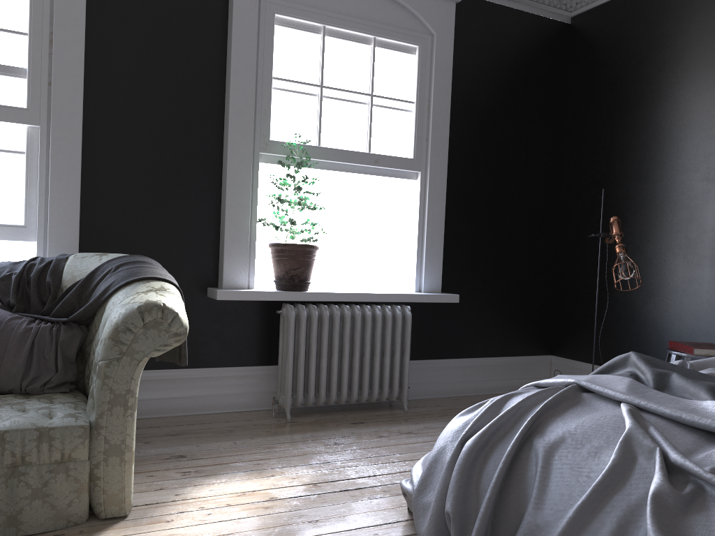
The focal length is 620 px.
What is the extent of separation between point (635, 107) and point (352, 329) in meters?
3.00

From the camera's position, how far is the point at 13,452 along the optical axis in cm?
249

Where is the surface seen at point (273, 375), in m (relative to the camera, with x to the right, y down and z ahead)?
(-0.64, 0.72, 4.69)

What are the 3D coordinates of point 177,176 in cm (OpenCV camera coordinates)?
(-126, -72, 432)

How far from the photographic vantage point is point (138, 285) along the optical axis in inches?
116

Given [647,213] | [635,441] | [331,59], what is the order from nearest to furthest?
1. [635,441]
2. [331,59]
3. [647,213]

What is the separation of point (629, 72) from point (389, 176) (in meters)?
2.24

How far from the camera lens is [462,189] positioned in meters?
5.39

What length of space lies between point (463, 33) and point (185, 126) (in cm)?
255

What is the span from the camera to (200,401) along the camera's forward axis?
444 centimetres

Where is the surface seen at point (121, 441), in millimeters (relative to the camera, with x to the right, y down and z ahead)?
(-1011, 692, 2657)

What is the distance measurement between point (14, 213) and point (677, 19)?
5000mm

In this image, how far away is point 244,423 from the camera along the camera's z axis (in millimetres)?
4245

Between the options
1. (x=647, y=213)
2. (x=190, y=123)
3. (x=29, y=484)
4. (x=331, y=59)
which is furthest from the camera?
(x=647, y=213)

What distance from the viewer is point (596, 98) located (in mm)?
5520

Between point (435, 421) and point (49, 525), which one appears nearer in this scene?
point (49, 525)

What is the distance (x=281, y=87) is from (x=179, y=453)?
264cm

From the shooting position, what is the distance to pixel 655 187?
4.96 meters

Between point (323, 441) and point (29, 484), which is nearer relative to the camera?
point (29, 484)

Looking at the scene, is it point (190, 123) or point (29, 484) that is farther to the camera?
point (190, 123)

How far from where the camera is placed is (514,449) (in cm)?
223

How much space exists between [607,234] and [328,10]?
2.65 m

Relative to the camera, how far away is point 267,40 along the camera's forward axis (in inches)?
175
